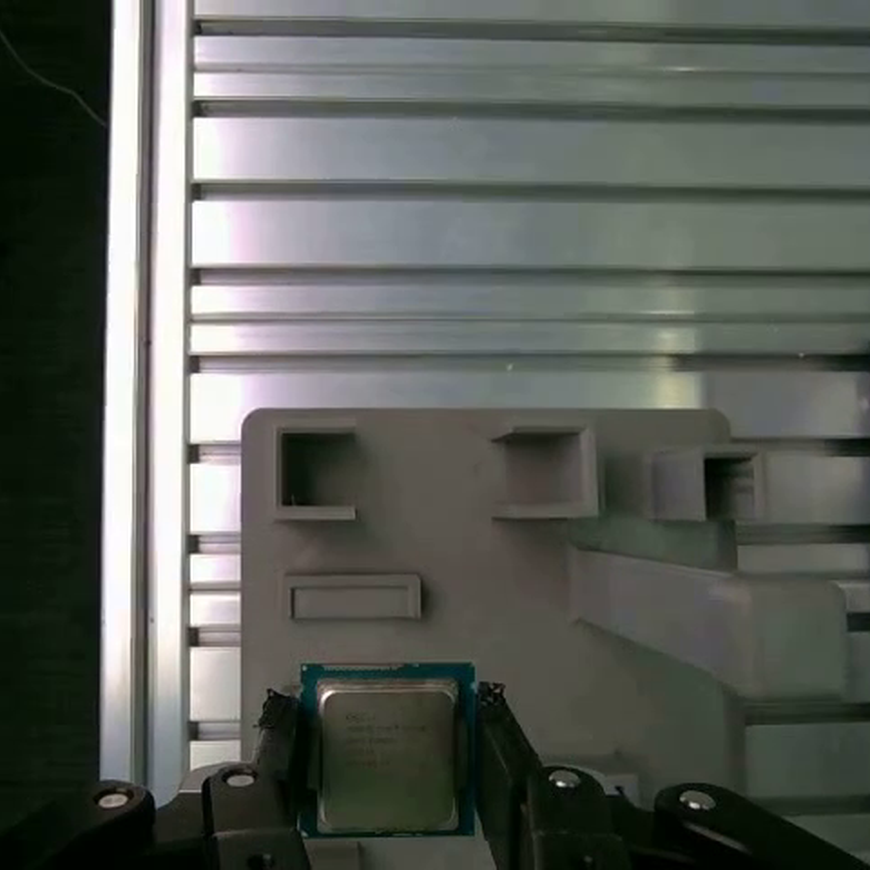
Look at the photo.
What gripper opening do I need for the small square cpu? Looks like 1.2 inches.
